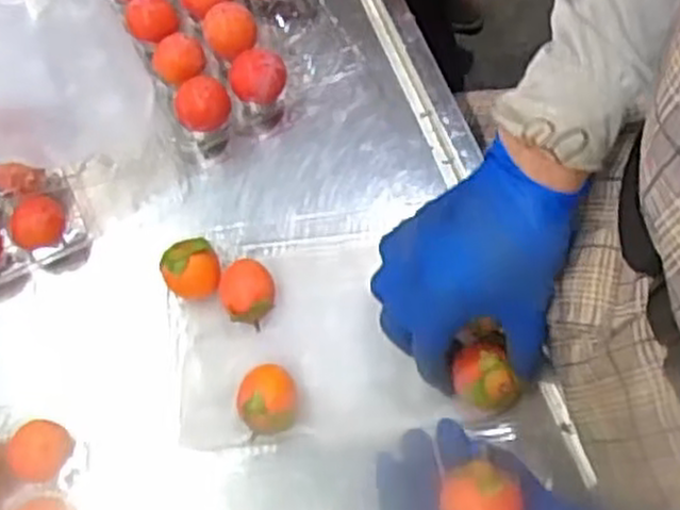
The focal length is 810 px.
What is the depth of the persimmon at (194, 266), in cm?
52.7
